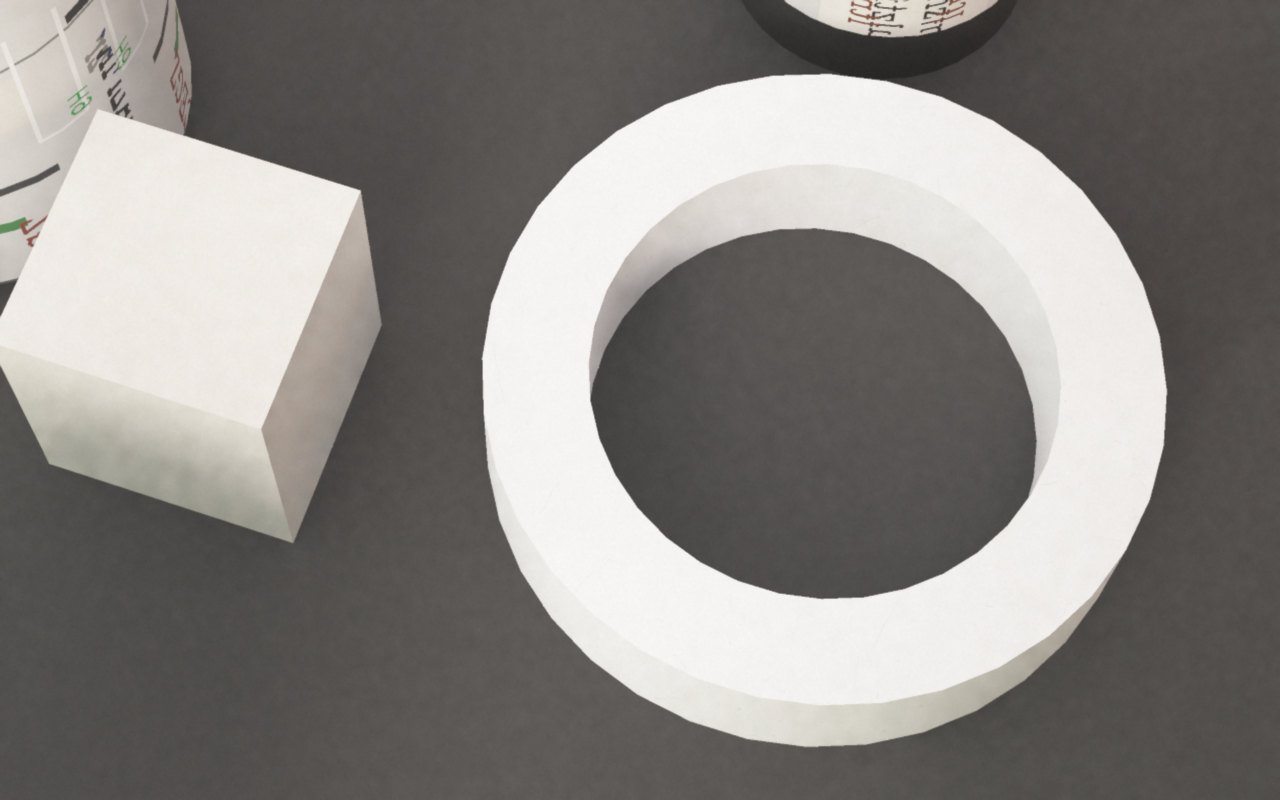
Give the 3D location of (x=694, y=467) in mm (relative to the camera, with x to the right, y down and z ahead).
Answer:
(9, 11, 448)

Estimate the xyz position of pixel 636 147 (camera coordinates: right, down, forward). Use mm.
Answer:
(-1, -42, 444)

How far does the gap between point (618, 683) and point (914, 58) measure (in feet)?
0.41

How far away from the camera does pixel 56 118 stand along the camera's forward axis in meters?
0.41

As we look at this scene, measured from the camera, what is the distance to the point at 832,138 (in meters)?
0.45

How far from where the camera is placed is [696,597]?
414mm

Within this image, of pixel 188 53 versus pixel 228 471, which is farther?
pixel 188 53

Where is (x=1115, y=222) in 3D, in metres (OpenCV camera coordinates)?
(0.083, -0.031, 0.467)

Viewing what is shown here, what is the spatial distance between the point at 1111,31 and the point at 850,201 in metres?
0.07

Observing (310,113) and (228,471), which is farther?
(310,113)

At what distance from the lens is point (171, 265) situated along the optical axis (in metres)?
0.40

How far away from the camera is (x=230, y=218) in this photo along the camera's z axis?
40.8 centimetres

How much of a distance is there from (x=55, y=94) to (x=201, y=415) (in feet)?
0.18

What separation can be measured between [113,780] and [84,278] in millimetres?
82

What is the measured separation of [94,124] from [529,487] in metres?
0.09

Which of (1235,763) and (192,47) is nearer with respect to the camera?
(1235,763)

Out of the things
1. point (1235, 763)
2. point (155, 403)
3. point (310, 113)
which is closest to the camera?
point (155, 403)

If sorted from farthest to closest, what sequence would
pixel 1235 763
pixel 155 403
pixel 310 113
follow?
pixel 310 113 > pixel 1235 763 > pixel 155 403

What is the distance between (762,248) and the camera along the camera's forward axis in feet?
1.52

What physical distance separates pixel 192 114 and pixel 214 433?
3.50 inches

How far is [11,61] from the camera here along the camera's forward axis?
39.5 cm

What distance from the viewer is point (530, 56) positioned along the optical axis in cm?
47.7

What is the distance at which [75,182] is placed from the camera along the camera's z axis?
1.343 feet
